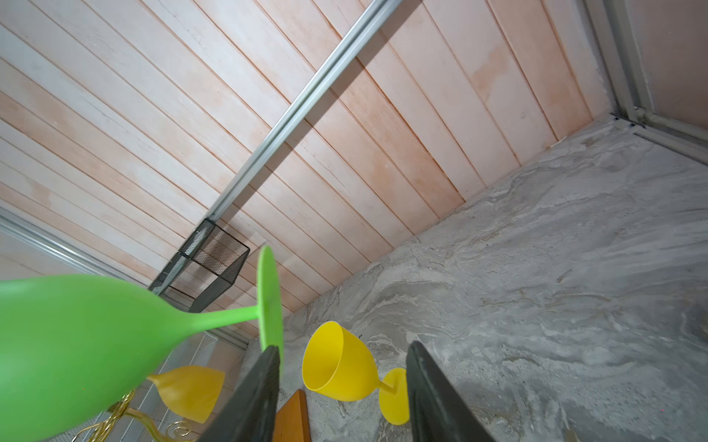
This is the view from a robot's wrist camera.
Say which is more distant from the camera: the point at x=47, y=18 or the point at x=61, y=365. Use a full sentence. Comparing the point at x=61, y=365 and the point at x=47, y=18, the more distant object is the point at x=47, y=18.
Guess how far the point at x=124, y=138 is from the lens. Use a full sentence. The depth at the point at x=124, y=138 is 56.3 centimetres.
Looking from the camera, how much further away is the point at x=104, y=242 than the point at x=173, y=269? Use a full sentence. Depth-wise, the point at x=104, y=242 exceeds the point at x=173, y=269 by 16.5 centimetres.
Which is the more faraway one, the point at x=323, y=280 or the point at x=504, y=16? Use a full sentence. Of the point at x=323, y=280 and the point at x=504, y=16, the one with the larger depth is the point at x=323, y=280.
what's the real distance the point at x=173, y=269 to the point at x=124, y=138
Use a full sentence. The segment joining the point at x=173, y=269 and the point at x=124, y=138 has a length of 30.1 centimetres.
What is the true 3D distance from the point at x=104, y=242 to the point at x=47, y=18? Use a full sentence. The real-world distance between the point at x=104, y=242 and the point at x=47, y=18 is approximately 55.3 centimetres.
